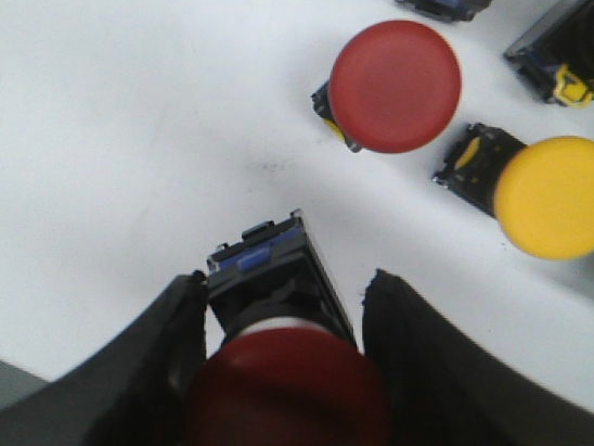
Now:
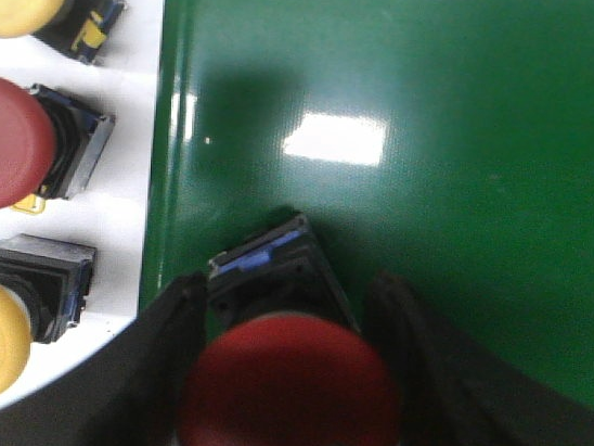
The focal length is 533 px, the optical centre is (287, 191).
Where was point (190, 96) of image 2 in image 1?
out of view
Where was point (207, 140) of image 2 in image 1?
out of view
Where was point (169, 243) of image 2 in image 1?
out of view
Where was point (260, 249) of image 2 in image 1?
moved
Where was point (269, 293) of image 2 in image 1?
moved
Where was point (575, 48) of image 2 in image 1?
out of view
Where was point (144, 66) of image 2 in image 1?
out of view
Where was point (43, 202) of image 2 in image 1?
[589, 98]
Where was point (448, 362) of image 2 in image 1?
on the gripper
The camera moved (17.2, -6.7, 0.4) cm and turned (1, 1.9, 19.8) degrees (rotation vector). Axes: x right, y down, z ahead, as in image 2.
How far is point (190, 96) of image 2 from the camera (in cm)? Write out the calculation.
Same point in image 1: out of view, so can't triangulate
Depth ≈ 16.0 cm
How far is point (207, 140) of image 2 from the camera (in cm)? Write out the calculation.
Same point in image 1: out of view, so can't triangulate
Depth ≈ 16.1 cm
